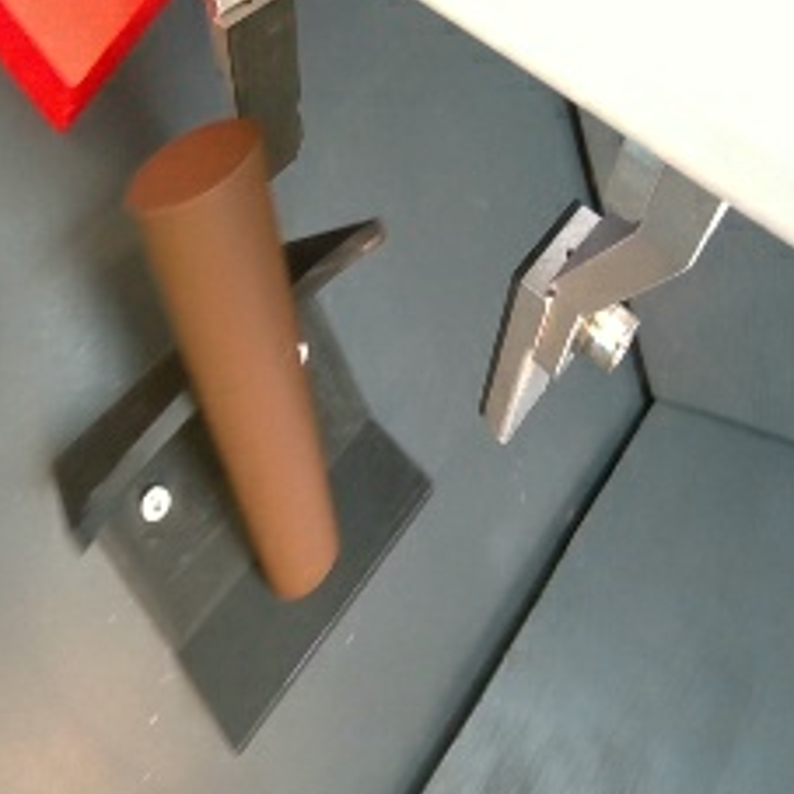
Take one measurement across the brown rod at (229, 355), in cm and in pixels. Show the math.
Actual span ≈ 14.6 cm
Edge pixels: (187, 135), (276, 592)
Span in pixels = √((276 − 187)² + (592 − 135)²) = 466 px
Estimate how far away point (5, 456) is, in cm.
19.6
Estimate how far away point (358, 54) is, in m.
0.266
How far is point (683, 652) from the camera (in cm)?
33.3
